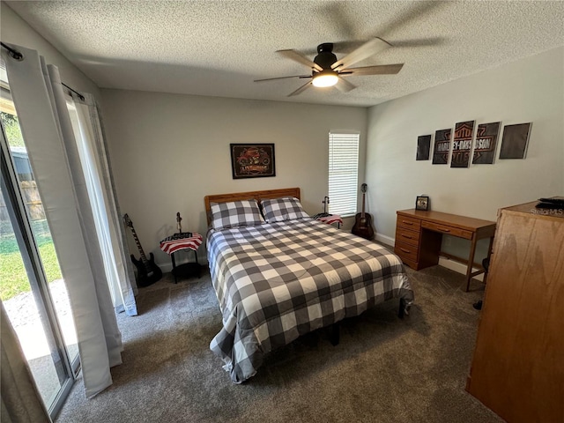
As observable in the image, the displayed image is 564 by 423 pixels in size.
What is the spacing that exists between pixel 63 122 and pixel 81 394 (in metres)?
1.81

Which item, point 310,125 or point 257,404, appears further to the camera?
point 310,125

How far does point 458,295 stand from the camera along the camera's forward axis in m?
2.44

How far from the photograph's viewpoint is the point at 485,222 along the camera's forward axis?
2.54 meters

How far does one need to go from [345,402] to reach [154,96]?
12.0 feet

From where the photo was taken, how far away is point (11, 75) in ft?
3.72

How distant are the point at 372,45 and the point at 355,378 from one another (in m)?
2.29

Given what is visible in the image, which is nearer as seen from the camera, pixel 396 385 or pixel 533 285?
pixel 533 285

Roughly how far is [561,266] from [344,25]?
1854 millimetres

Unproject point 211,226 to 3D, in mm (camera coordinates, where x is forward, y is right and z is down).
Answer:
(3100, -983, 216)

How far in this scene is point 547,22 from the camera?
1.58 meters

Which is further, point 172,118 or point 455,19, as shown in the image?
point 172,118

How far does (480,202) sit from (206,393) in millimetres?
3392

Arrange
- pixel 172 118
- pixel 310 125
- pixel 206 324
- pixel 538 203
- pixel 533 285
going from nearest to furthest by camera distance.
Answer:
pixel 533 285
pixel 538 203
pixel 206 324
pixel 172 118
pixel 310 125

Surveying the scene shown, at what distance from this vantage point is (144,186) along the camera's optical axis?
9.75 feet

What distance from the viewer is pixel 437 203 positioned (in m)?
3.12

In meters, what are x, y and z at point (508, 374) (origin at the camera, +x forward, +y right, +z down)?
(1.26, 1.29, 0.93)

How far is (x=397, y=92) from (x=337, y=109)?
3.19ft

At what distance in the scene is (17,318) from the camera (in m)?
1.27

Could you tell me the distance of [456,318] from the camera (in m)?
2.10

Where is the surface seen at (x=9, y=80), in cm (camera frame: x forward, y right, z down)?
(113, -139, -67)

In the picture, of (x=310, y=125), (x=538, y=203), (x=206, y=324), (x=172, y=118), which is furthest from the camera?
(x=310, y=125)

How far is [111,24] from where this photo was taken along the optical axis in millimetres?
1455
